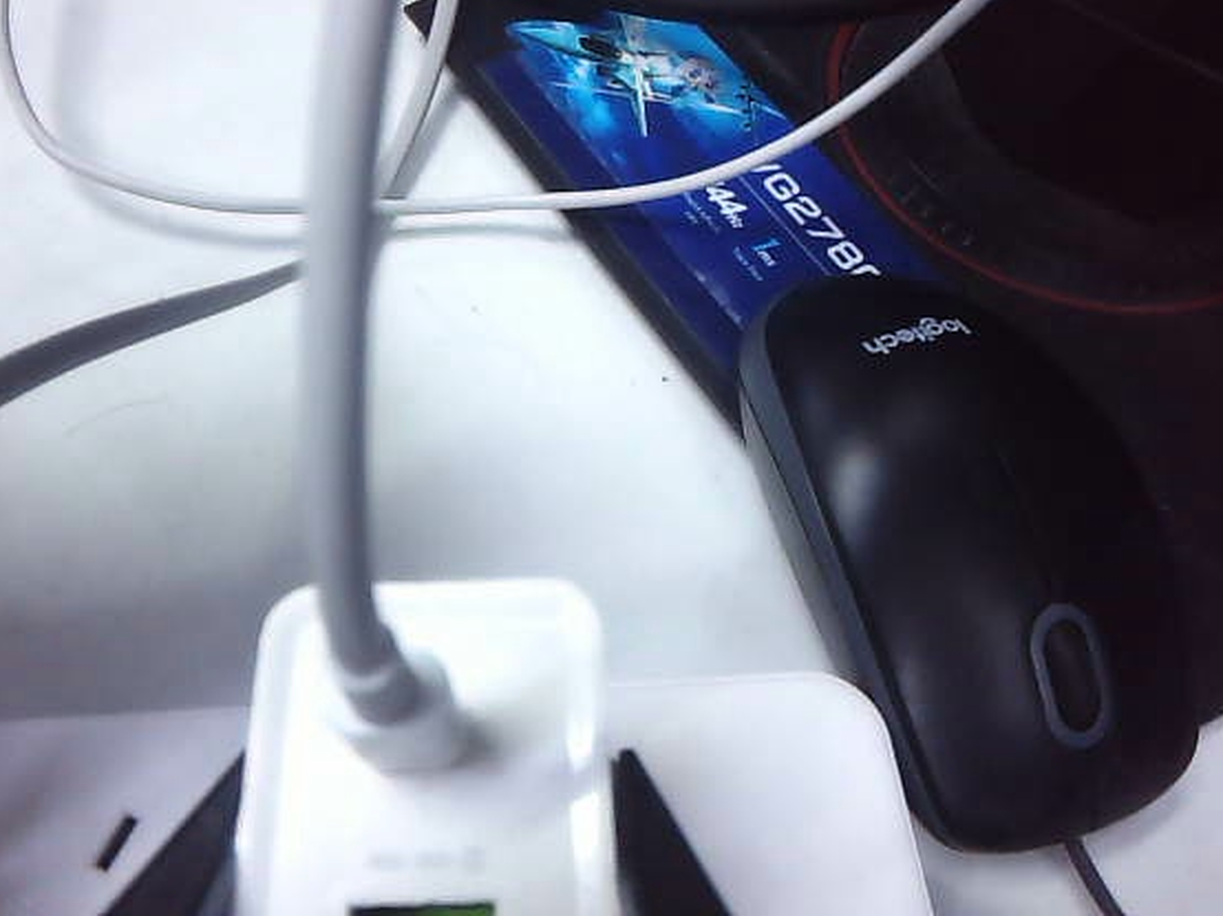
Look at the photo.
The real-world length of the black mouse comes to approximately 3.7 inches.
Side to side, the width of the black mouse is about 2.3 inches.
